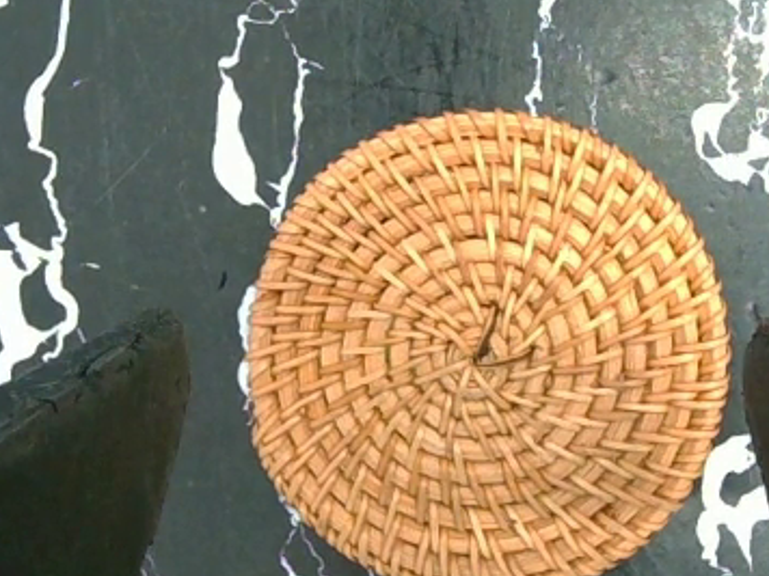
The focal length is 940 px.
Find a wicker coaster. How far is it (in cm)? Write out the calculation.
Position in the image: (491, 350)
Edges: (249, 354), (726, 354)
Size in the image = 726 - 249 = 477 px
True size ≈ 9.5 cm
Distance from the camera = focal length · true size / size in the image = 940 · 9.5 / 477 = 18.7 cm
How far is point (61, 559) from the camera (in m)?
0.104
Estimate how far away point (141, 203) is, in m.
0.197
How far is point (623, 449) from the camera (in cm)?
18.4
